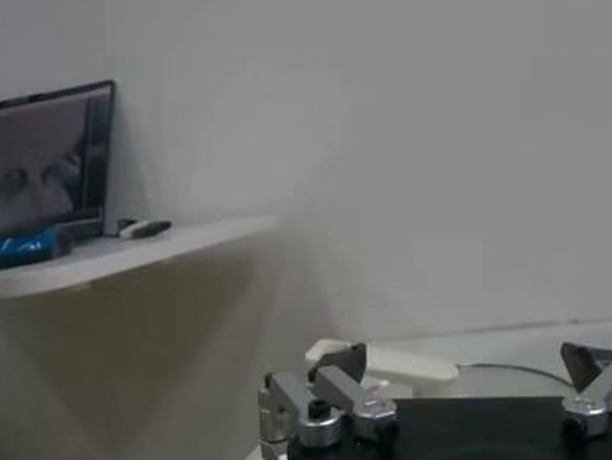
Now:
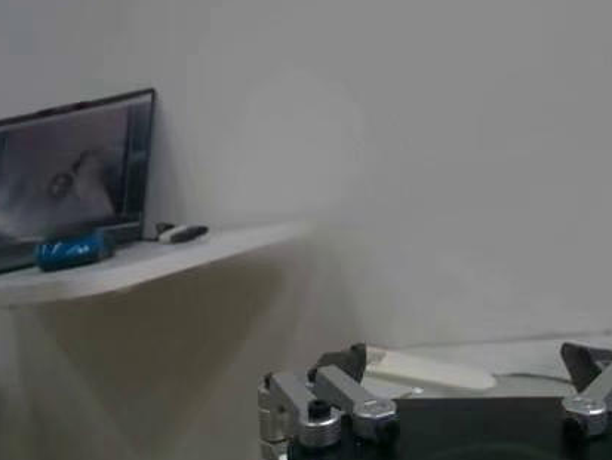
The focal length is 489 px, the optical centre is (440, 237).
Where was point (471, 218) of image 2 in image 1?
[440, 210]
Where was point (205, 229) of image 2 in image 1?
[168, 224]
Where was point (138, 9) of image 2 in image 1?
out of view
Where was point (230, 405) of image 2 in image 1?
[200, 402]
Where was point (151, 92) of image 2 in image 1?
[111, 84]
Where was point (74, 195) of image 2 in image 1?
[29, 191]
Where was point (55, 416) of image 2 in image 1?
[15, 419]
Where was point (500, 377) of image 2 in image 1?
[462, 368]
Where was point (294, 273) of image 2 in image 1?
[262, 268]
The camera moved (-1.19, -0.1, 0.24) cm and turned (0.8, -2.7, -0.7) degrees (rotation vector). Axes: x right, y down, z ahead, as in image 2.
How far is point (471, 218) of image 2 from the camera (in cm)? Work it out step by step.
In image 1: (440, 210)
Lens distortion: small
Without the rotation = (440, 210) rotated by (-0.8, 2.7, 0.7) degrees = (463, 217)
Shift in x = 463 - 471 = -8 px, too small to triangulate
Depth ≈ 69.8 cm
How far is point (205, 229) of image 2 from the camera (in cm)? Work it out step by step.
In image 1: (168, 224)
Lens distortion: small
Without the rotation = (168, 224) rotated by (-0.8, 2.7, 0.7) degrees = (198, 228)
Shift in x = 198 - 205 = -7 px, too small to triangulate
Depth ≈ 61.7 cm
